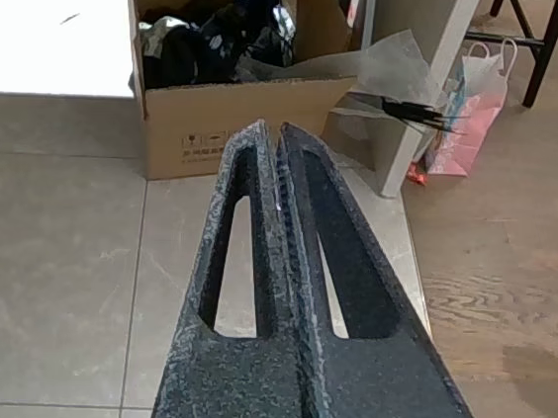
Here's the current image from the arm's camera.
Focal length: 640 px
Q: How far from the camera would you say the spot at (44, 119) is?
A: roughly 1517 millimeters
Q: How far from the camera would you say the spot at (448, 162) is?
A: roughly 1548 millimeters
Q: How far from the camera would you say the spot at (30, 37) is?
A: roughly 1679 millimeters
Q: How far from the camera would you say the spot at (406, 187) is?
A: roughly 1541 millimeters
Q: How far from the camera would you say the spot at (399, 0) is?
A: roughly 1391 millimeters
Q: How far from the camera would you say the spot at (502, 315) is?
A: roughly 1371 millimeters
